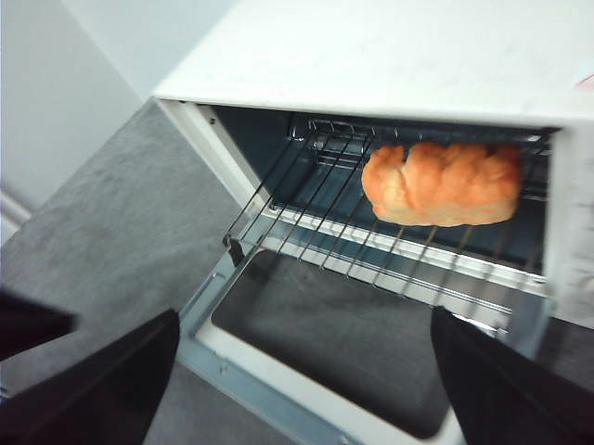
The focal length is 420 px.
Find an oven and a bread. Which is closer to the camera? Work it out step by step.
Oven: pixel (399, 55), depth ≈ 22.6 cm
Bread: pixel (444, 183), depth ≈ 27.2 cm
Comparison: 22.6 < 27.2
Closer: oven
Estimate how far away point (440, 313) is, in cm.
11.5
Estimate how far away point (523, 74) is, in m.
0.179
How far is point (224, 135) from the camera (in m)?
0.365
